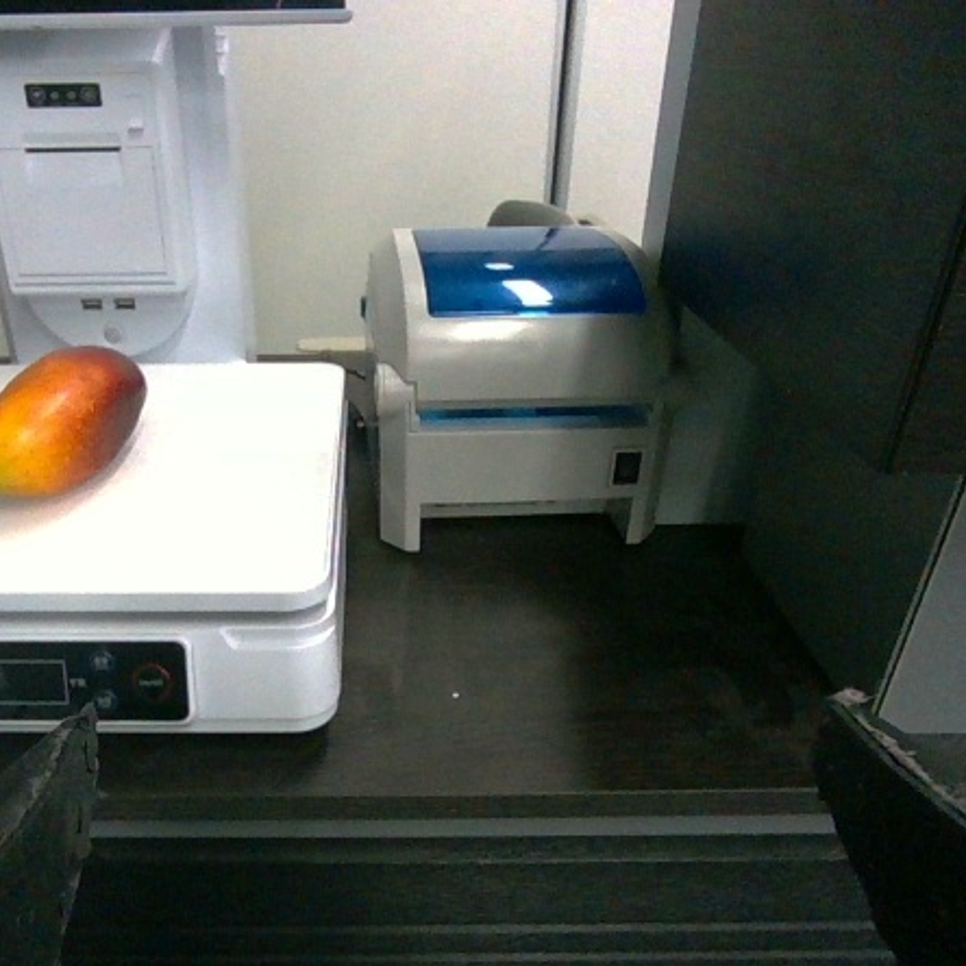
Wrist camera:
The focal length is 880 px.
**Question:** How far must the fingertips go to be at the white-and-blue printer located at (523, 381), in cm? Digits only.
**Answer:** 42.1

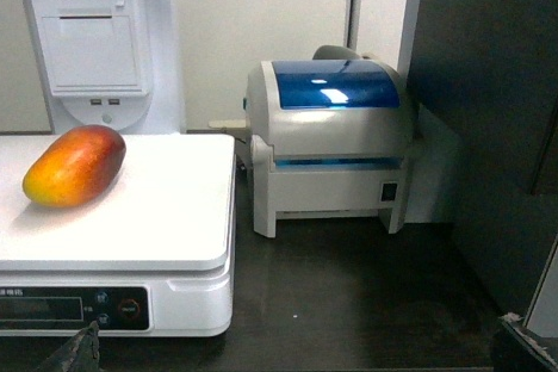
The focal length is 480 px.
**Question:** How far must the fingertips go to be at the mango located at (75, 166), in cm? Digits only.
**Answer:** 35.0

